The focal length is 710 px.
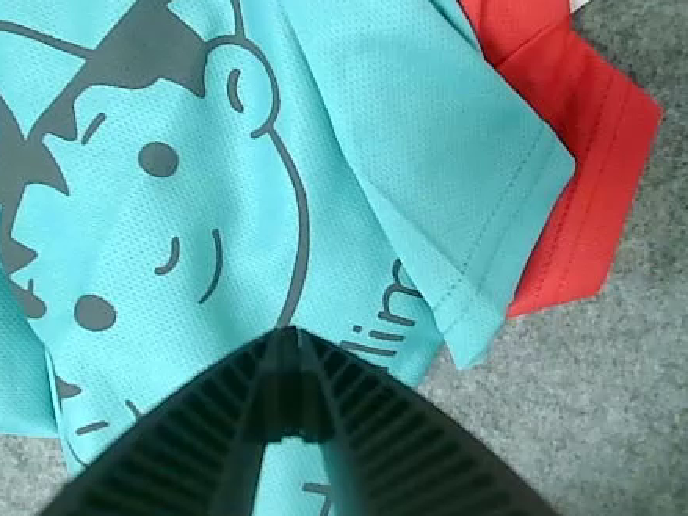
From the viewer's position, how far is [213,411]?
106mm

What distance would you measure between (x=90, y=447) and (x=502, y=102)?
14.4 centimetres

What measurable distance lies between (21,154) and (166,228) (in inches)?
1.65

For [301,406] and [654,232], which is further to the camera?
[654,232]

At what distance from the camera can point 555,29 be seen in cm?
19.2

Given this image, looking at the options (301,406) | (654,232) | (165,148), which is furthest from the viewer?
(654,232)

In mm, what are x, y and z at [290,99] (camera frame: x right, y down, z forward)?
(-14, -41, 181)

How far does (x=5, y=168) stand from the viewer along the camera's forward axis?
0.18 meters

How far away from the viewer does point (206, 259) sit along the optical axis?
0.614 feet

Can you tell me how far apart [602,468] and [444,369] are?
6.1cm

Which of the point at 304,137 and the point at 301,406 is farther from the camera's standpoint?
the point at 304,137

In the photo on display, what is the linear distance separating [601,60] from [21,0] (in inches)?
6.14

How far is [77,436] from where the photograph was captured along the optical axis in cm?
19.4

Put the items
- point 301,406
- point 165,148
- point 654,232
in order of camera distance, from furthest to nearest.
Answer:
point 654,232 → point 165,148 → point 301,406

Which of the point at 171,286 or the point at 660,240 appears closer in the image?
the point at 171,286

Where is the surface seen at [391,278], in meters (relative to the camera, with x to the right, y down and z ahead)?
(0.013, 0.006, 0.198)

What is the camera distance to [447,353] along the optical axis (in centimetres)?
23.2

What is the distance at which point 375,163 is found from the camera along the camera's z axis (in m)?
0.18

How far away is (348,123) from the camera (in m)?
0.18

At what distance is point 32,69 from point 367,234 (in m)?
0.10

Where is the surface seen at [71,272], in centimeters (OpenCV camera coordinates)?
(-7.0, 0.4, 18.3)

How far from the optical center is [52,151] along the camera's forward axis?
0.586 ft
